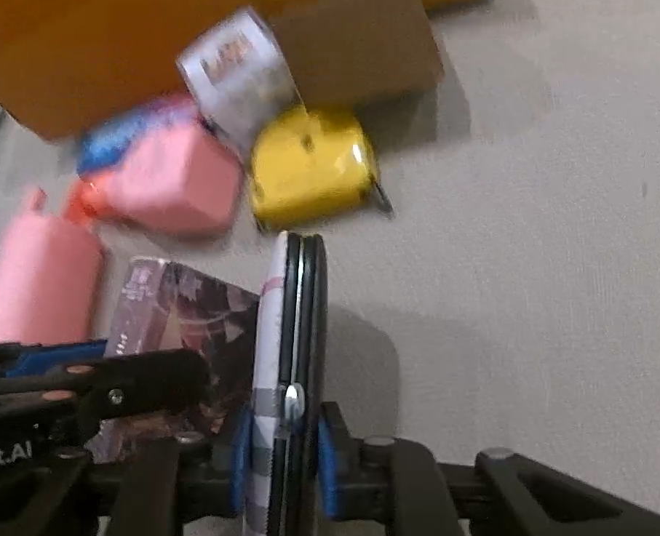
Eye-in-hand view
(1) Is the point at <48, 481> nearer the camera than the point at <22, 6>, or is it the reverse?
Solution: point at <48, 481>
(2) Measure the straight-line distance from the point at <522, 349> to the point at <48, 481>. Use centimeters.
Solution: 14.5
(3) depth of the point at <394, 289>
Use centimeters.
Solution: 20.0
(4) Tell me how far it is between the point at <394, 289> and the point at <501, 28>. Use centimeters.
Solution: 13.0
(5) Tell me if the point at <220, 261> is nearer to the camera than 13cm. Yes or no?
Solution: No
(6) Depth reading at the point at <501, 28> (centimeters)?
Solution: 22.6
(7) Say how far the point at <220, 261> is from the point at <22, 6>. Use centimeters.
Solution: 15.9
